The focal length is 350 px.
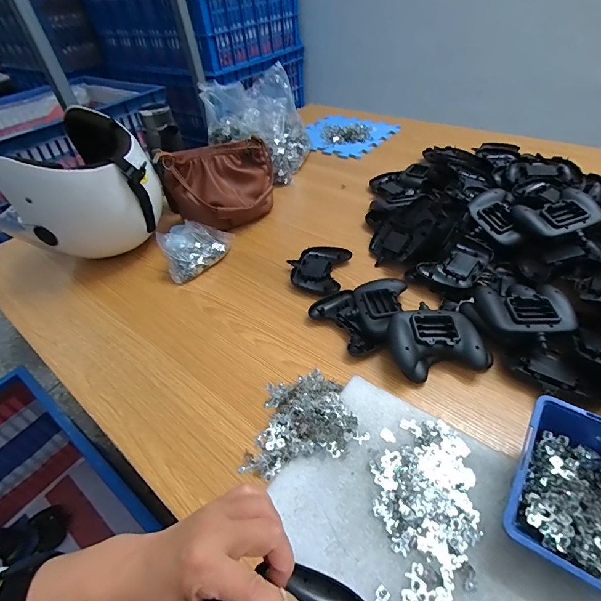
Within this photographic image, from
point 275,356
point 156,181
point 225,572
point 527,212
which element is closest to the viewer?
point 225,572

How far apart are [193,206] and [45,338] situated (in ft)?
1.142

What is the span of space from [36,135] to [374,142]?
101.2 cm

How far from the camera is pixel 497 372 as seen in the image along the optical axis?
46.3 centimetres

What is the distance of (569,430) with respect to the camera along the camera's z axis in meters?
0.359

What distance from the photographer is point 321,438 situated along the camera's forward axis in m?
0.402

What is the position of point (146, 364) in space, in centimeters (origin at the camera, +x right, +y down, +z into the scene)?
(-22.6, 9.4, 52.0)

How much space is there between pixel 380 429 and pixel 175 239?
1.655 feet

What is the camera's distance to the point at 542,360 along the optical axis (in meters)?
0.457

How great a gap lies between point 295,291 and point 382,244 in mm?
190

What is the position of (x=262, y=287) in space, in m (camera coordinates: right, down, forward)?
(-0.065, -0.022, 0.605)

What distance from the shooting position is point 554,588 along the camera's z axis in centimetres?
30.0

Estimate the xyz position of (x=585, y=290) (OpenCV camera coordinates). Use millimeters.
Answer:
(397, -13, 494)

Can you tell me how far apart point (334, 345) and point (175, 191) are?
1.506 ft

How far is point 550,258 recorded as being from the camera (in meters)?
0.544

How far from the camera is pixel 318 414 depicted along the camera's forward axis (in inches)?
16.51

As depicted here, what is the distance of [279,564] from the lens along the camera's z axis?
0.236 m

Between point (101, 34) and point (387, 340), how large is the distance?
1918 mm

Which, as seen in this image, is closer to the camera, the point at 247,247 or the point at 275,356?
the point at 275,356

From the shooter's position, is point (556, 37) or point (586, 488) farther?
point (556, 37)

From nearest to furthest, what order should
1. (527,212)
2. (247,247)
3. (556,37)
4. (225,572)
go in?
1. (225,572)
2. (527,212)
3. (247,247)
4. (556,37)

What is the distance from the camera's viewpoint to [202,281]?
663 millimetres

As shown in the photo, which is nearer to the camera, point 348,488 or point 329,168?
point 348,488
